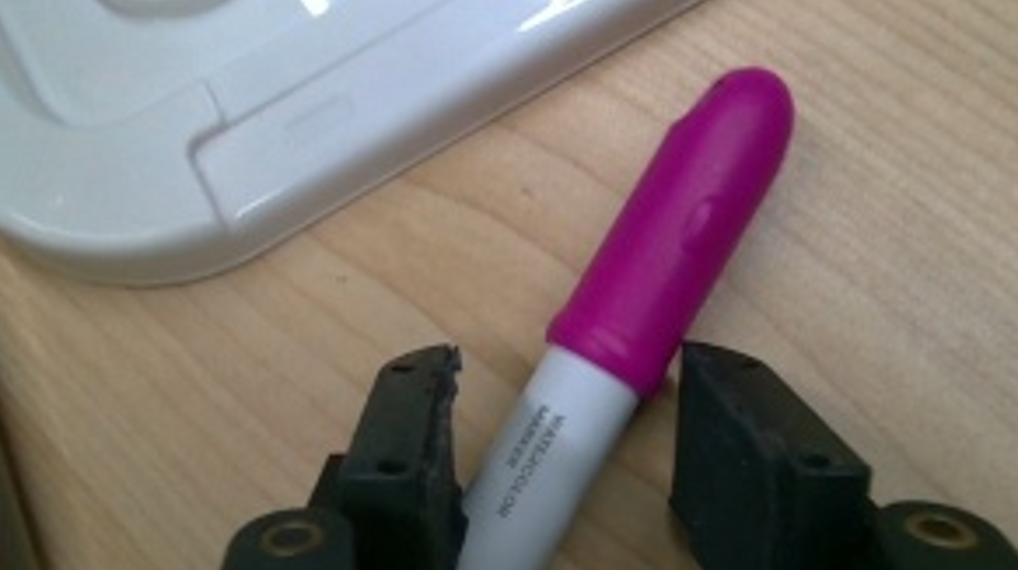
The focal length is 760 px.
Query: Before the grasp: does the magenta-capped marker fit within a 0.03 meters grip aperture? (yes/no)
Result: yes
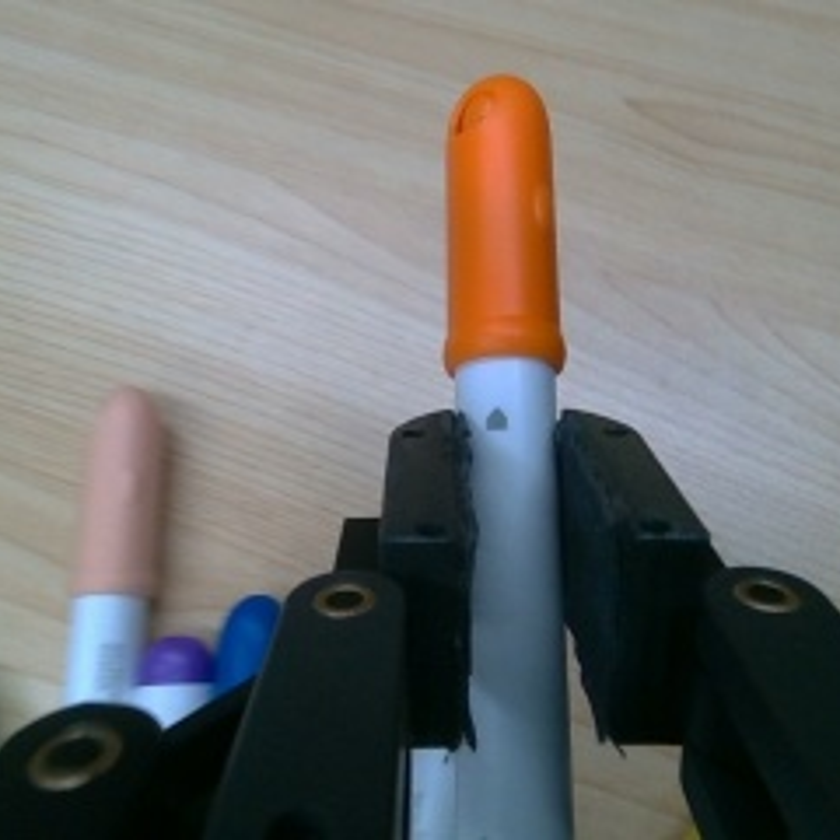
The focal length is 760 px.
Query: Before the grasp: does the orange-capped marker fit within a 0.036 meters grip aperture? (yes/no)
Result: yes
